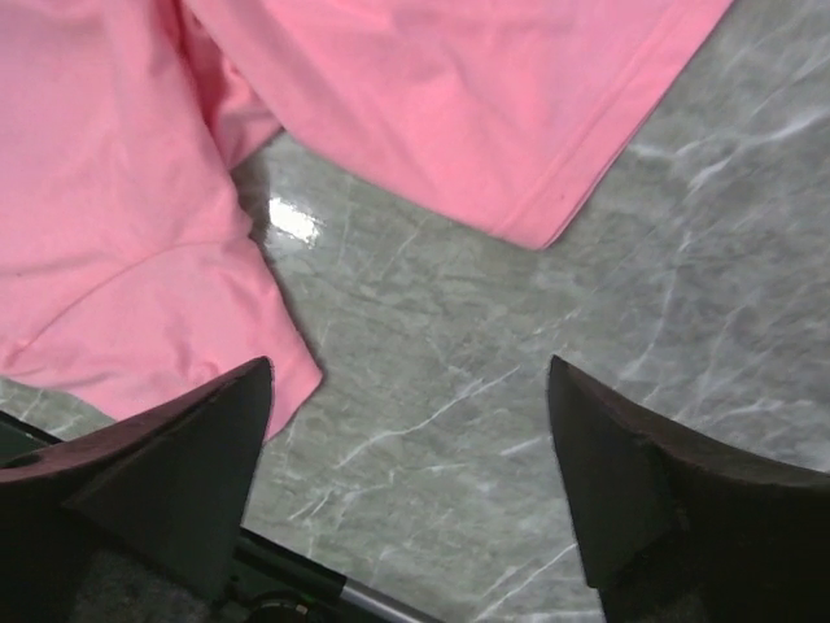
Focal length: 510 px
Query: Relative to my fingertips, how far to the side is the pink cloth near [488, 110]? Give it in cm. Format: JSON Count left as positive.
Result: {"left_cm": -3.4}
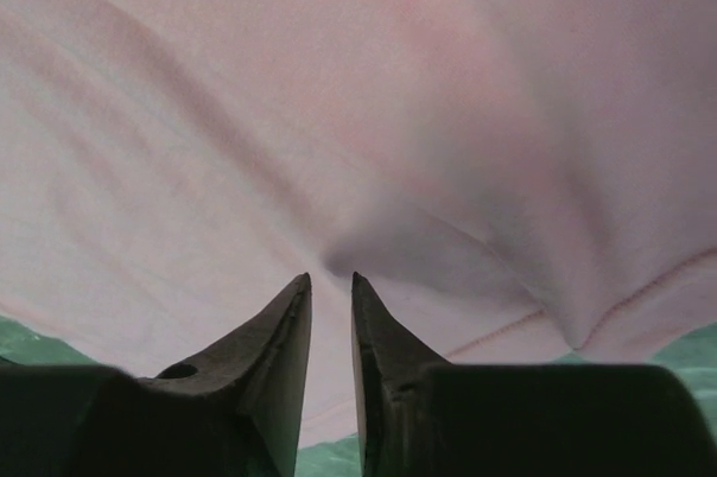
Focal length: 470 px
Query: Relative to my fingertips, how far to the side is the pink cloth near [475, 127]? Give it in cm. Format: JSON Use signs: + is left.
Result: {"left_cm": -3.6}
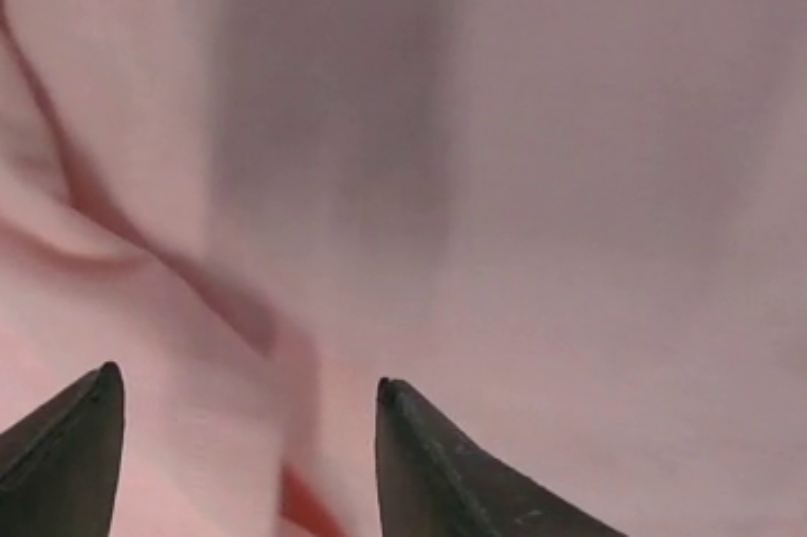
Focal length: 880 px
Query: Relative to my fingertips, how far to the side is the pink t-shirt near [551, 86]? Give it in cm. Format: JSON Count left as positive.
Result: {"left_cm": -5.5}
